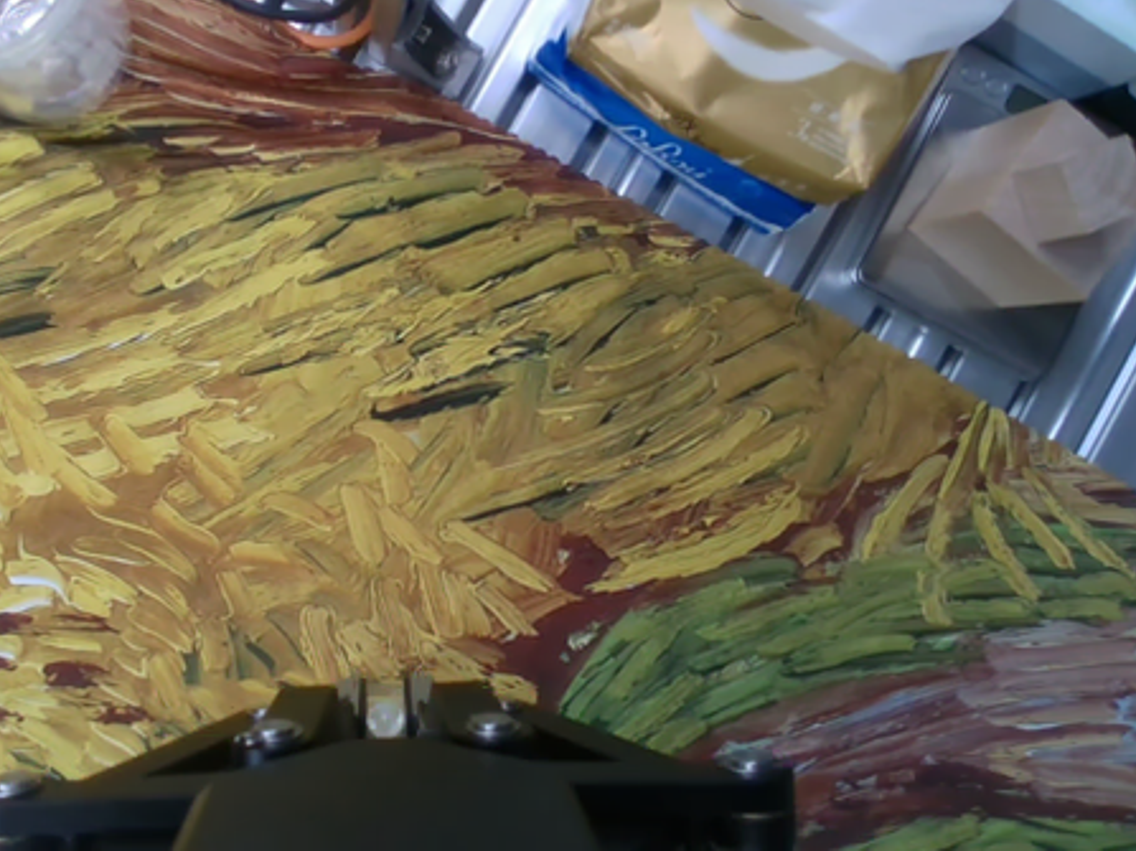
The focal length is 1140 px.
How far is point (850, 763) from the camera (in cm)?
54.5
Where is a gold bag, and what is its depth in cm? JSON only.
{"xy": [799, 115], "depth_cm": 46.1}
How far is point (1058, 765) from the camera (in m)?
0.55
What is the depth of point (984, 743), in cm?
54.9
